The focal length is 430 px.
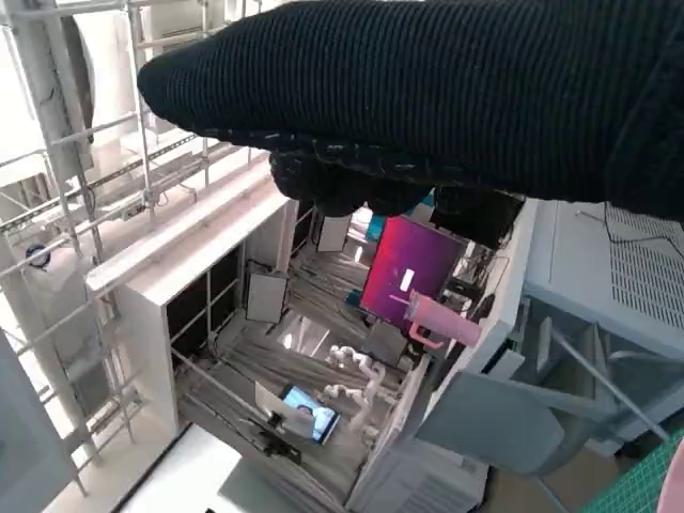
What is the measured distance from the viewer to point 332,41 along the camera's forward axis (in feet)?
0.225

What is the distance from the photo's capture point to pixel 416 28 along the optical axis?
64mm

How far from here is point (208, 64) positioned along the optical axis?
80 millimetres

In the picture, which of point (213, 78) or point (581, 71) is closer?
point (581, 71)

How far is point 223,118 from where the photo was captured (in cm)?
8.2

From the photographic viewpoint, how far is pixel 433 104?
0.065 m

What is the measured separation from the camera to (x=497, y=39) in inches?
2.36

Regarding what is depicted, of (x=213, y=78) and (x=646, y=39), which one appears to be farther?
(x=213, y=78)

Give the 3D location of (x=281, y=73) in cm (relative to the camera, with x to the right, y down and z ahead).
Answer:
(-1.0, -3.1, 7.3)

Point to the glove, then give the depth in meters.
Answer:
[449,95], 0.064 meters

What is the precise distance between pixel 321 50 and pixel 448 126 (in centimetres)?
2.4

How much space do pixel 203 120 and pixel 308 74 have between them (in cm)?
2.6

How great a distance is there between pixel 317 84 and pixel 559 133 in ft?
0.124

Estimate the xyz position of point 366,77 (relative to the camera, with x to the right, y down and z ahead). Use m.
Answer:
(0.004, -0.028, 0.067)

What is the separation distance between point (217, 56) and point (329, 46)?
0.077 feet

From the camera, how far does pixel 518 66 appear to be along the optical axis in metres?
0.059

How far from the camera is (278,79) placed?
7.4cm
